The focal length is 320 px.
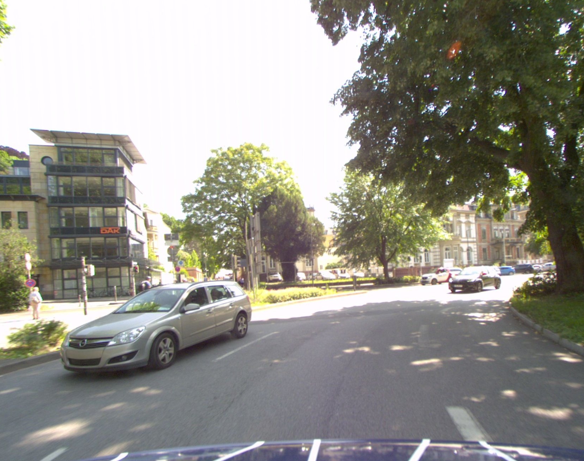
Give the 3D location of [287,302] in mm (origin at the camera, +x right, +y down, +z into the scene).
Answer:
(-159, 3960, 17238)

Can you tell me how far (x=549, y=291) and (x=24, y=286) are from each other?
31.7m

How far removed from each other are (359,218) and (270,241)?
14.2 metres

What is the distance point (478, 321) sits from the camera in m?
9.11

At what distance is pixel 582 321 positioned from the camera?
701 cm

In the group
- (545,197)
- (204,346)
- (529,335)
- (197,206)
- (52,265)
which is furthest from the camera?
(197,206)

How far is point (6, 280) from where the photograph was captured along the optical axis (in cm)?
2419

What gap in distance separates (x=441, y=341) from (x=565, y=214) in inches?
267

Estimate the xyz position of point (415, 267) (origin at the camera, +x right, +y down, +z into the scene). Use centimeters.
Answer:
(1826, 546, 4559)

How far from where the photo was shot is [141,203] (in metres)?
44.4

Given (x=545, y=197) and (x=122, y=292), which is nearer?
(x=545, y=197)

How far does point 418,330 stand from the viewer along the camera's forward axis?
8390 mm

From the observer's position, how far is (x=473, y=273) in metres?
19.9

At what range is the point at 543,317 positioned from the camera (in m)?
7.93

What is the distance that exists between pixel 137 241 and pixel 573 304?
4202 cm

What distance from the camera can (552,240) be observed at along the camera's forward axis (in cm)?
1077

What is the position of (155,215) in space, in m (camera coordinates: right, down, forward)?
(-26.86, -2.39, 68.08)

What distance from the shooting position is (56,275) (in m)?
36.5

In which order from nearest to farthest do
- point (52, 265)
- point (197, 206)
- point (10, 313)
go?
point (10, 313)
point (52, 265)
point (197, 206)

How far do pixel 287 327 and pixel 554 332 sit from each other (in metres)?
7.09

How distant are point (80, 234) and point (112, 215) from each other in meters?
5.02

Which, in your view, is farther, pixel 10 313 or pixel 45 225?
pixel 45 225

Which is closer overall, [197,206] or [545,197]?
[545,197]
